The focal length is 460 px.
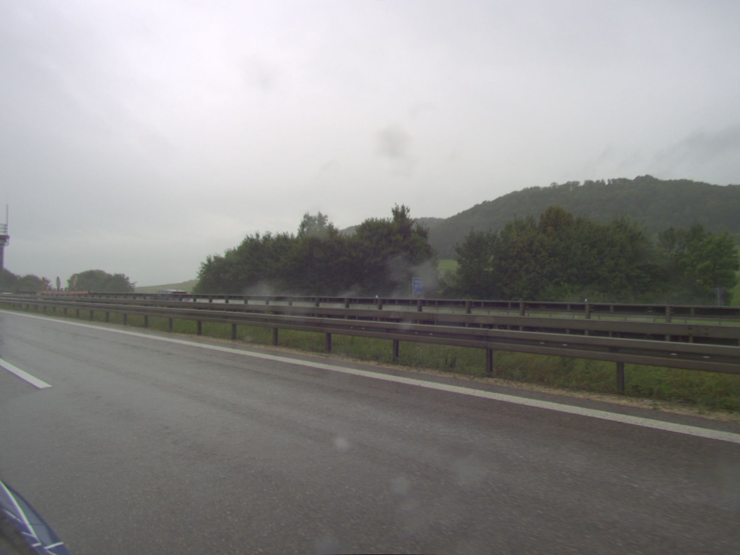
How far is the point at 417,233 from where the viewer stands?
2314 inches

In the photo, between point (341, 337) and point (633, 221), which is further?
point (633, 221)

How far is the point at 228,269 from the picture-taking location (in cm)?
7058

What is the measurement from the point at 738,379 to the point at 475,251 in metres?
47.2

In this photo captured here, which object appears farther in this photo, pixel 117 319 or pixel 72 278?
pixel 72 278

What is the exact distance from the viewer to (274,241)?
2661 inches

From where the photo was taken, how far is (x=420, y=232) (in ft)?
194

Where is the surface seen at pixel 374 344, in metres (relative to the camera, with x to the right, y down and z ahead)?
(0.10, 1.44, 10.17)

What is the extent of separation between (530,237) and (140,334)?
4610cm

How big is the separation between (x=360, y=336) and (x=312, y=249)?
53.6 m

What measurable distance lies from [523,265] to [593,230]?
898cm

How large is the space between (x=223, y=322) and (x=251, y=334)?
85 centimetres

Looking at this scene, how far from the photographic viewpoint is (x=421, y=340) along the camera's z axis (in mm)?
8109

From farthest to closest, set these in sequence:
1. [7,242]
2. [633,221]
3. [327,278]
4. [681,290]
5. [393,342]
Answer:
[327,278]
[633,221]
[681,290]
[7,242]
[393,342]

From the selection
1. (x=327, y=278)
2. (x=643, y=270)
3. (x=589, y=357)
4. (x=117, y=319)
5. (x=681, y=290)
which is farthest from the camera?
(x=327, y=278)

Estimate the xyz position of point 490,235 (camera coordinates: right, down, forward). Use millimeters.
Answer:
(13870, -4758, 53004)

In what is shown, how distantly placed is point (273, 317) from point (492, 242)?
4232 cm

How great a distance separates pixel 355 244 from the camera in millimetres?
57291

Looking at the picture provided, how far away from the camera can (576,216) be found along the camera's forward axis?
54.1m

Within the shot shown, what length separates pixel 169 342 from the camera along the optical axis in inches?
491

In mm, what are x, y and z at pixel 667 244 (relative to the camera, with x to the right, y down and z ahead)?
(33557, -3558, 51212)

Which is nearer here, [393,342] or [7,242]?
[393,342]

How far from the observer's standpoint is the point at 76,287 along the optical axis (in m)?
27.5
